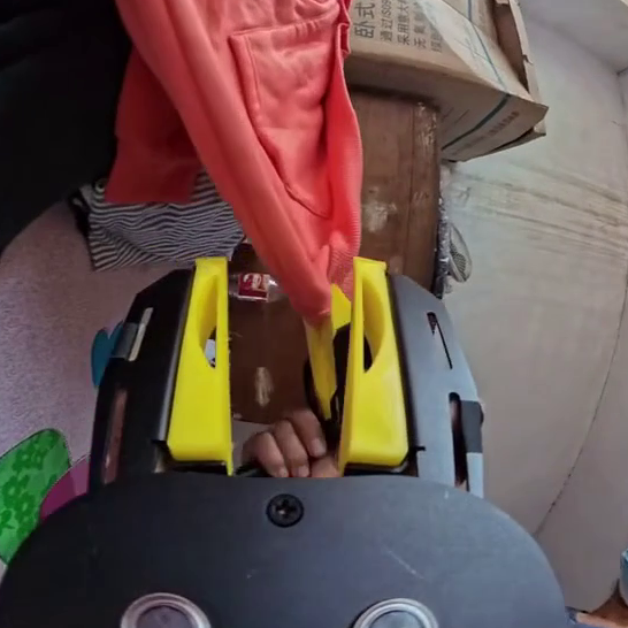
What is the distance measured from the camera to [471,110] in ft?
3.053

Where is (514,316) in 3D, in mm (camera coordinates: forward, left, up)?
(1772, -1212, -50)

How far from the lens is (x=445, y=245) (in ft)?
3.265

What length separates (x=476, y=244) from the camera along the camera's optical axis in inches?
66.47

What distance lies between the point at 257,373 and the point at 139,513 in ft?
3.314

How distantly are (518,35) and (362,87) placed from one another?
0.748 meters

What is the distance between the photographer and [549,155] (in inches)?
64.73

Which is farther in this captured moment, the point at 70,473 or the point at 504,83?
the point at 504,83

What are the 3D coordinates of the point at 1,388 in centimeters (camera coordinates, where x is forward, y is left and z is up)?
(19.7, 26.7, -7.8)

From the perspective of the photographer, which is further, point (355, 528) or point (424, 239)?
point (424, 239)

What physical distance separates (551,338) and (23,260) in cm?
244.0

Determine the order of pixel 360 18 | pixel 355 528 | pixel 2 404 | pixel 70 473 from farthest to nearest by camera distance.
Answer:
1. pixel 360 18
2. pixel 70 473
3. pixel 2 404
4. pixel 355 528

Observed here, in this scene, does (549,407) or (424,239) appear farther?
(549,407)

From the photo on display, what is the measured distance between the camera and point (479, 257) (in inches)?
66.74

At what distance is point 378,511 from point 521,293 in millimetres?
2116

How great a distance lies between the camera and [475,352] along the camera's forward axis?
1762mm

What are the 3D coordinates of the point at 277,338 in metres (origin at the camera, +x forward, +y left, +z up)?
(1.013, 0.113, -0.078)

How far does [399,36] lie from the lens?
730mm

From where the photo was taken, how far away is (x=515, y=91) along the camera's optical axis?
0.824 meters

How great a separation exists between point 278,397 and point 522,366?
1626 millimetres

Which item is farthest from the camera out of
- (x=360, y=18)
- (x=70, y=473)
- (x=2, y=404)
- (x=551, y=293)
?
(x=551, y=293)

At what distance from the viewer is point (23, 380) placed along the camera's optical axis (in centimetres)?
22.6

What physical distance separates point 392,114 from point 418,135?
0.105 m
